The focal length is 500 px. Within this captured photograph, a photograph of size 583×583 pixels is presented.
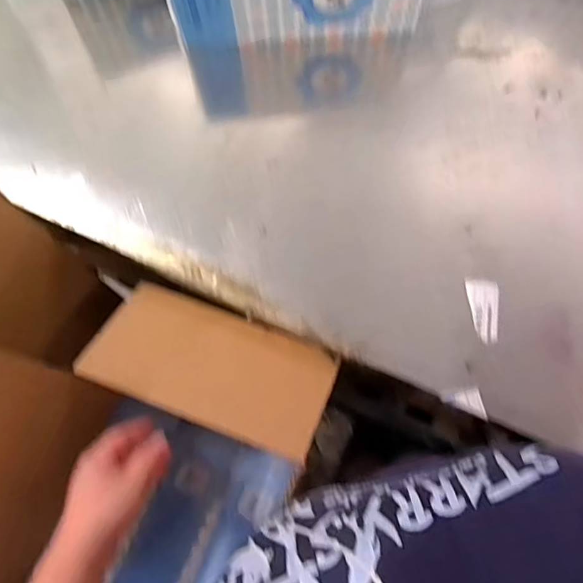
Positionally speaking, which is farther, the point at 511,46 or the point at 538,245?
the point at 511,46

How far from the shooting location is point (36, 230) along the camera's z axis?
0.58m

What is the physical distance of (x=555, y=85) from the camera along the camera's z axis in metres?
0.65

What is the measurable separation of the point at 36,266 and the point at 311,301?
0.32 metres

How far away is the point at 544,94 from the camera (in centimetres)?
65.2

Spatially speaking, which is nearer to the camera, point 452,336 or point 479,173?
point 452,336

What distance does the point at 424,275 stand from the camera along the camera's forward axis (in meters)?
0.58

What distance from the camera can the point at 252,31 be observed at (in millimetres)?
656

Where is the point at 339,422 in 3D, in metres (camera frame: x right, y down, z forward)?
(0.080, 0.212, 0.838)

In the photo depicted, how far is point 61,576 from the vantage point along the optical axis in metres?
0.41

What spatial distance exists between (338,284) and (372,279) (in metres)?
0.04

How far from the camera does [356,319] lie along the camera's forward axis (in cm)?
55.3

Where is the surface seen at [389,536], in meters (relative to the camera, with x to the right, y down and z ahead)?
(0.046, 0.114, 0.243)

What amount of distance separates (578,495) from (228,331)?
0.41 metres

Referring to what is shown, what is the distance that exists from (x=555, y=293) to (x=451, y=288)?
0.12m

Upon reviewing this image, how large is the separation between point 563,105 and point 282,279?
0.45m

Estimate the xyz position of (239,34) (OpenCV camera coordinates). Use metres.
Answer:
(-0.071, -0.349, 0.662)

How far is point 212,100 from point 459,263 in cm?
46.3

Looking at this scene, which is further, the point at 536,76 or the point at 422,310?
the point at 536,76

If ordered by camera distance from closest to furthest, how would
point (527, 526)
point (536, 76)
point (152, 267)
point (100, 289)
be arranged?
point (527, 526), point (152, 267), point (536, 76), point (100, 289)

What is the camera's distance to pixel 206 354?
56.7cm

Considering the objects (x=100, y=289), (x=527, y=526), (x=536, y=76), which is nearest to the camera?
(x=527, y=526)

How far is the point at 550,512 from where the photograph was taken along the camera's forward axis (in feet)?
0.75
